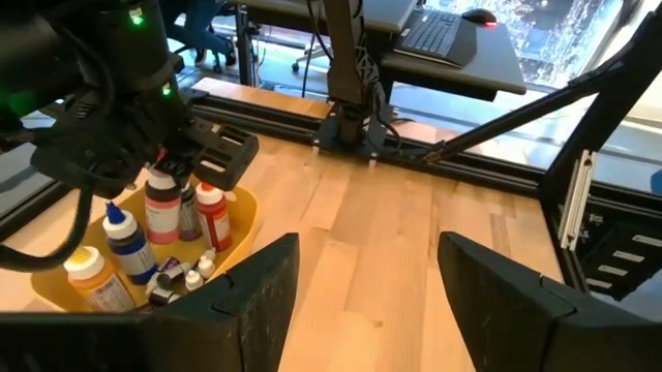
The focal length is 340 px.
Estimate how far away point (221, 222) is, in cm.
40.3
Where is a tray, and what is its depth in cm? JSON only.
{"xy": [54, 290], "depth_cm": 31.6}
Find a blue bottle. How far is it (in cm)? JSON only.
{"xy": [127, 241], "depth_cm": 34.5}
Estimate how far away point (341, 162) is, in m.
0.611
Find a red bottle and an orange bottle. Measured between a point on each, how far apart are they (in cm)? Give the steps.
Red bottle: pixel (212, 202), depth ≈ 38.1 cm
Orange bottle: pixel (95, 280), depth ≈ 30.5 cm
Gap in the image plane ≈ 10.7 cm
Depth gap = 38.1 − 30.5 = 7.6 cm
Straight-line distance = √(gap in the image plane² + depth gap²) = √(10.7² + 7.6²) = 13.1 cm
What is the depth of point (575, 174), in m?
0.519
